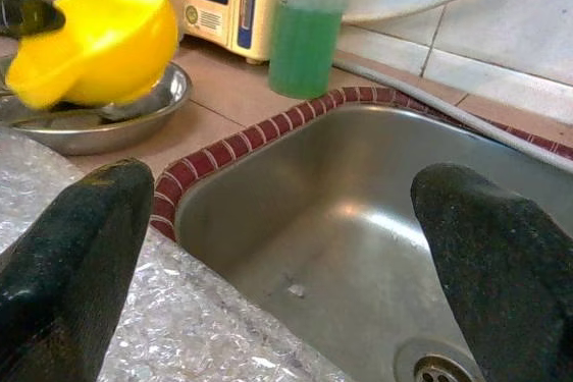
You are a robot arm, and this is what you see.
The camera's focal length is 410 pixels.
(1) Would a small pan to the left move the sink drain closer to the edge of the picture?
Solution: Yes
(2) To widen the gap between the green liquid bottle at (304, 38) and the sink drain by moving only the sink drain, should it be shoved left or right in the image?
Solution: Right
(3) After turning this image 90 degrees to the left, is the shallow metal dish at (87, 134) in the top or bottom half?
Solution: Bottom
